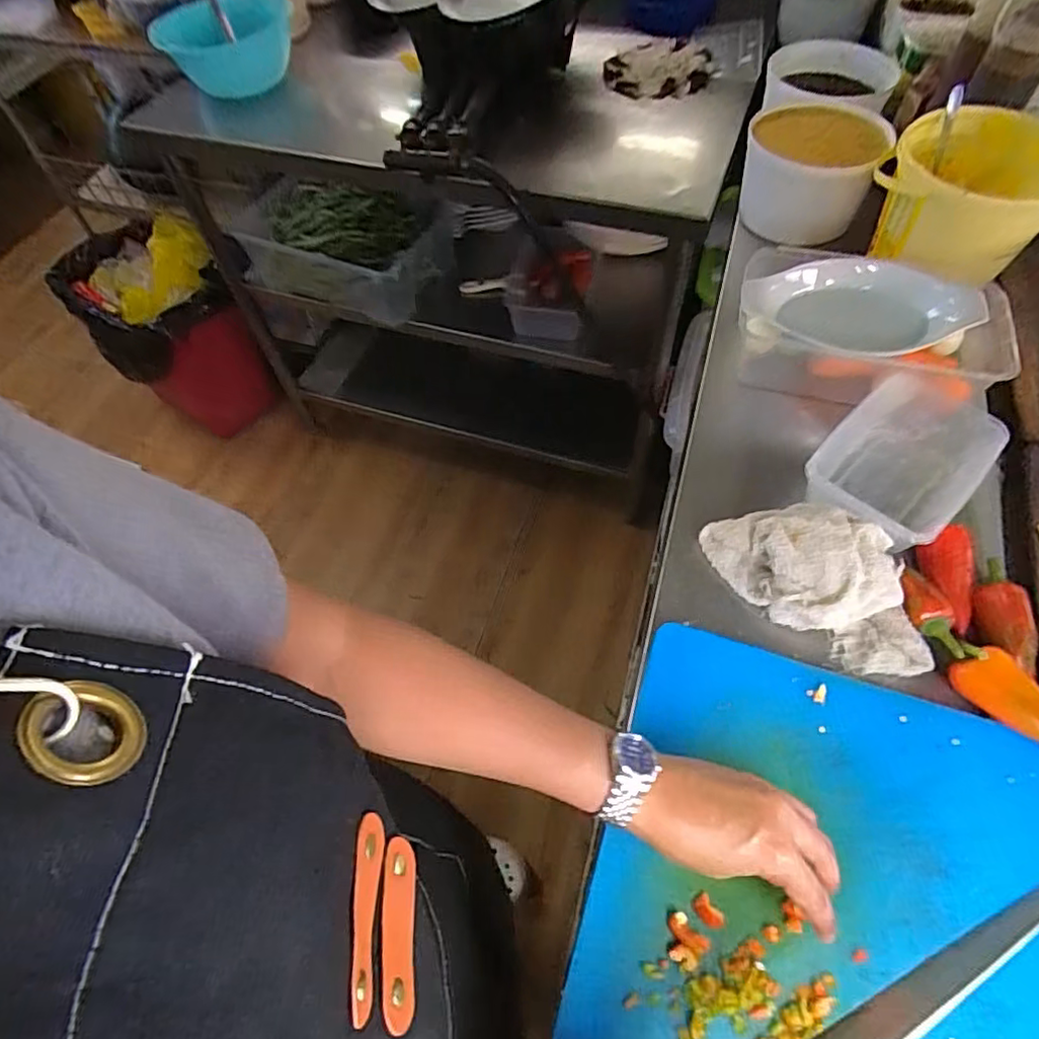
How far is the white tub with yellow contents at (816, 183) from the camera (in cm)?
80.7
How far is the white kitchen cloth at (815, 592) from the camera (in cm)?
52.4
